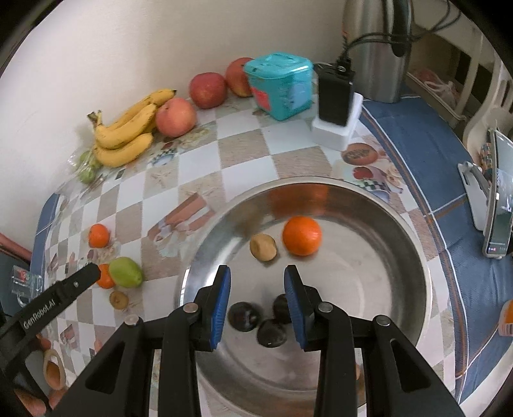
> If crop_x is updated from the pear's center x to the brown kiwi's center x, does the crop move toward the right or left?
right
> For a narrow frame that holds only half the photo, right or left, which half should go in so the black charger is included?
right
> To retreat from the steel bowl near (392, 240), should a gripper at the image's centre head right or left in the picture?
left
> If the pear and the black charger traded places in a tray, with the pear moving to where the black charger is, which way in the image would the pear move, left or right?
right
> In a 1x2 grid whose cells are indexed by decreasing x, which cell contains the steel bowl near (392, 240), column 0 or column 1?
column 0
